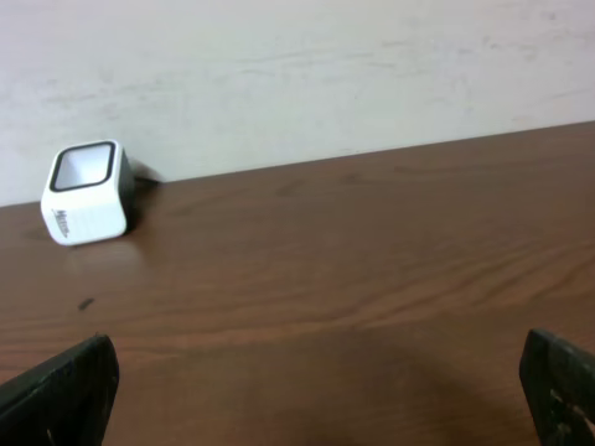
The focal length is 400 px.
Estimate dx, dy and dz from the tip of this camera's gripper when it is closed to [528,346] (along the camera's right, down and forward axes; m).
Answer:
(0.051, -0.006, -0.004)

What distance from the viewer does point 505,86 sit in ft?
1.847

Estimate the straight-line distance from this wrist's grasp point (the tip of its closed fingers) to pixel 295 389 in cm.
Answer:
19.9

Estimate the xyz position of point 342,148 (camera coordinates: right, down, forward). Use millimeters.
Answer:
(68, -112, 599)

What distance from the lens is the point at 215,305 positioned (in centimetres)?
36.3

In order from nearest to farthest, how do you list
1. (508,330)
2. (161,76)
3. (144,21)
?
(508,330) < (144,21) < (161,76)

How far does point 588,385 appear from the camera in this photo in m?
0.071

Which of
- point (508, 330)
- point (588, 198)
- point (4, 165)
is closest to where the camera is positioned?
point (508, 330)

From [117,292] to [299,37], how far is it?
0.376 metres

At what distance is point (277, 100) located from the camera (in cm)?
55.9

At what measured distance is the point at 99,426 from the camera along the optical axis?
90mm

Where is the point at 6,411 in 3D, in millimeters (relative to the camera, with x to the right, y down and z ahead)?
(-46, 30, 65)

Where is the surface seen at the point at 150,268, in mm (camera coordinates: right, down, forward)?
(-154, 47, 428)

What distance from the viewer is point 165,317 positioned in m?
0.358

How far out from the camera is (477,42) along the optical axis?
1.745ft

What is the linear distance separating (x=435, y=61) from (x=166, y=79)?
14.33 inches

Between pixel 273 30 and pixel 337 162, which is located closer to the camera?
pixel 273 30

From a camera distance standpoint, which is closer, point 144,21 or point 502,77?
point 144,21

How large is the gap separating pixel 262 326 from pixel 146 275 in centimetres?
15.5

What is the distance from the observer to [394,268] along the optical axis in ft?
1.222

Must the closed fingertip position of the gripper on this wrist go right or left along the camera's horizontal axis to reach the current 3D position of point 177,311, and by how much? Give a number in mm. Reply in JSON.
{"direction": "left", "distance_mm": 110}

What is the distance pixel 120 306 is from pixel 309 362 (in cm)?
19.5

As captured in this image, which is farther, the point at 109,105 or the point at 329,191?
the point at 109,105

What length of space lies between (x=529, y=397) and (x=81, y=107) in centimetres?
60.9

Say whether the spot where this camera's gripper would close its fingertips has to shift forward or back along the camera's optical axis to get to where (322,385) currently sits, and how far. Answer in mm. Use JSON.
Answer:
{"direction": "forward", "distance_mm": 182}

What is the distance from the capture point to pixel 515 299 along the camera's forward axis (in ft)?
1.045

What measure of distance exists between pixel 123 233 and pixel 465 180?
1.402 feet
